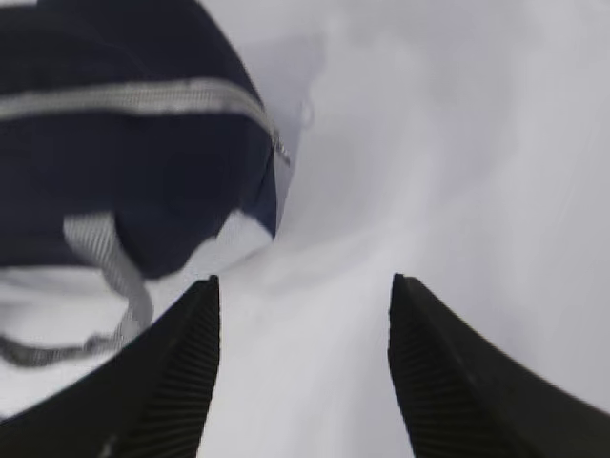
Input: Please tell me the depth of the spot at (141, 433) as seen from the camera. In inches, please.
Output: It's roughly 2.6 inches from the lens.
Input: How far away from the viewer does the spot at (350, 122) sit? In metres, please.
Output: Estimated at 0.402 metres.
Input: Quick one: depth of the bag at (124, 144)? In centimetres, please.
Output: Looks like 17.0 centimetres.
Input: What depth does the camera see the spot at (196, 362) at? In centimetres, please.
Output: 9.8 centimetres, roughly.
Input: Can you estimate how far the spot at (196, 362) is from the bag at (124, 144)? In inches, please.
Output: Looks like 4.0 inches.
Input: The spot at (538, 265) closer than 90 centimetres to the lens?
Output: Yes
